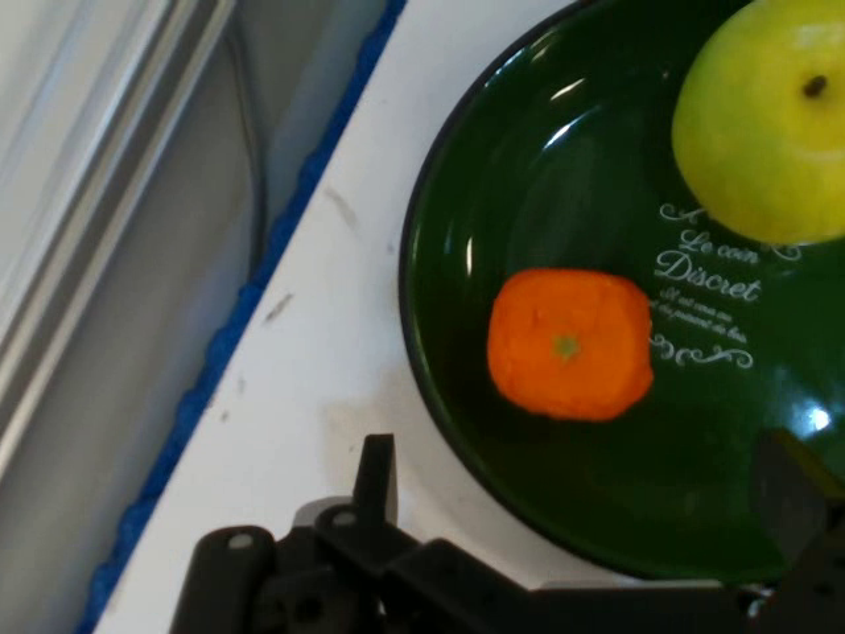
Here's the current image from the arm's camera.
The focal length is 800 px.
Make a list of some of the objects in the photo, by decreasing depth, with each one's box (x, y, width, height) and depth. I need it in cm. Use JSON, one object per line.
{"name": "dark green plate", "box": [400, 0, 445, 582], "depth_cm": 33.2}
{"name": "orange toy fruit", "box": [487, 269, 167, 152], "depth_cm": 28.0}
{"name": "green apple", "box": [672, 0, 173, 244], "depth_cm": 25.0}

